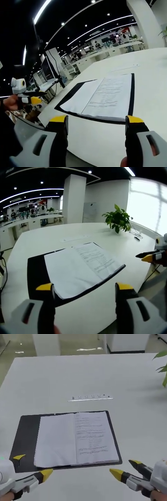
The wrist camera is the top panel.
what depth is pixel (x=70, y=104) at
Report lengths in inches. Digits only. 16.1
which of the folder near (x=69, y=93) and pixel (x=103, y=115) does the camera see from farther away folder near (x=69, y=93)
Estimate the distance from the camera to pixel (x=34, y=85). Report lengths in inches. Digits only. 52.9
